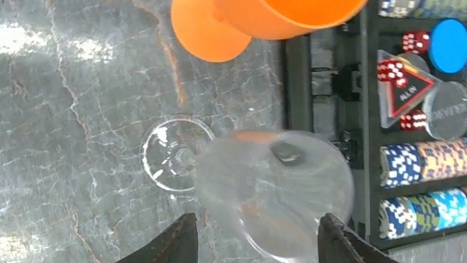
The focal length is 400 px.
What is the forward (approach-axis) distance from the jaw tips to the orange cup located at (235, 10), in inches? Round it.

Something like 5 in.

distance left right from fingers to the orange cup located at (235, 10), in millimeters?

Around 13 mm to the left.

